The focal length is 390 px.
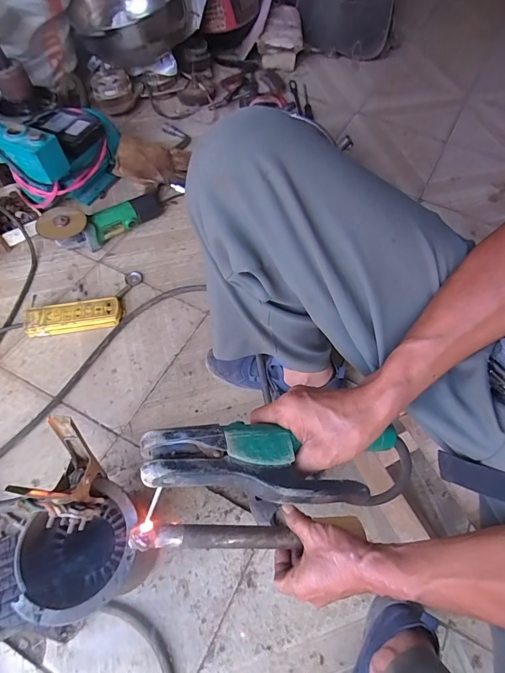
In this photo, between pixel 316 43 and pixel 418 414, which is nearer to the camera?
pixel 418 414

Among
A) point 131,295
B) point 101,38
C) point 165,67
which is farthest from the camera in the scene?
point 165,67

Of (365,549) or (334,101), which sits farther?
(334,101)

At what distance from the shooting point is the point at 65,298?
0.822 m

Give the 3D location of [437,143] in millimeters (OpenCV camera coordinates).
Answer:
(573, -600, 1162)

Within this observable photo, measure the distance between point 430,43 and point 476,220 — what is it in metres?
1.017

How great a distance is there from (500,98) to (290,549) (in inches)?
64.87

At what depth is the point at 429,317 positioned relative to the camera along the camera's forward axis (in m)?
0.363

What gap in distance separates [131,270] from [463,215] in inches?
33.69

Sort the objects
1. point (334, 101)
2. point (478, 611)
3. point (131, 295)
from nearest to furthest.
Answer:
point (478, 611), point (131, 295), point (334, 101)

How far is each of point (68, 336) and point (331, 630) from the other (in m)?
0.675

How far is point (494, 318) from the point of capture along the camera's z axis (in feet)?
1.129

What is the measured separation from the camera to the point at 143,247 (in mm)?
908

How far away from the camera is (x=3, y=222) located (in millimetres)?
870

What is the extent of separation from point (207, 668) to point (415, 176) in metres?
1.171

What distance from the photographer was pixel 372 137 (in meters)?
1.156

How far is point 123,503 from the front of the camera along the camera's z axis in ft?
1.526

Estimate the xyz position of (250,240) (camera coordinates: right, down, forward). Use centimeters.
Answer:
(-0.1, -8.6, 34.1)

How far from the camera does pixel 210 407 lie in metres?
0.716

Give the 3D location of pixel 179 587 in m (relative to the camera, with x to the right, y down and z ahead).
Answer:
(-0.107, 0.371, 0.582)

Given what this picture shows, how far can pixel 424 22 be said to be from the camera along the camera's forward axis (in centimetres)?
155.8

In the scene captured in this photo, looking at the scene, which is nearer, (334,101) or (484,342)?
(484,342)

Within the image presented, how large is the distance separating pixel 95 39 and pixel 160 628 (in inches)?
48.06
